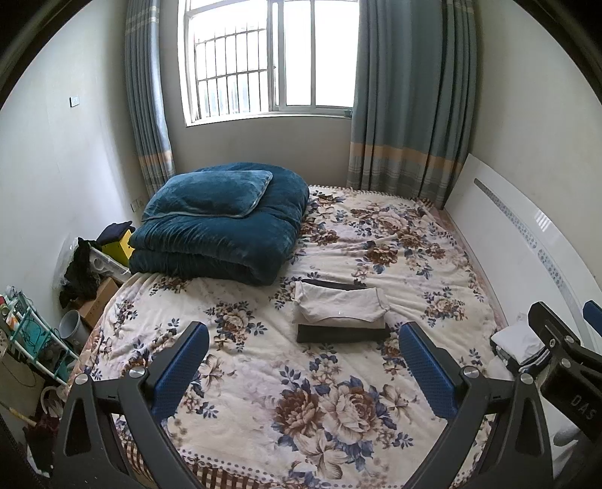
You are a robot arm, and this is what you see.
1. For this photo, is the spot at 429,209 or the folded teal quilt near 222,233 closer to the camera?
the folded teal quilt near 222,233
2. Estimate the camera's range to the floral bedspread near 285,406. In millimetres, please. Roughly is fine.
504 mm
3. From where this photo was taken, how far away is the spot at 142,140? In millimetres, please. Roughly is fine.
1356 mm
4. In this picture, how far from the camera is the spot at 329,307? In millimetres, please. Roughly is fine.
684 mm
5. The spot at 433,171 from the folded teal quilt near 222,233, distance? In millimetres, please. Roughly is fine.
1359 mm
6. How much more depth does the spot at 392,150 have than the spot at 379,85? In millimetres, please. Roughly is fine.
266 mm
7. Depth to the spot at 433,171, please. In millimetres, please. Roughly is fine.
1278 mm
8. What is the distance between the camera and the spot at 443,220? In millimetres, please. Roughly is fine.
1182 mm
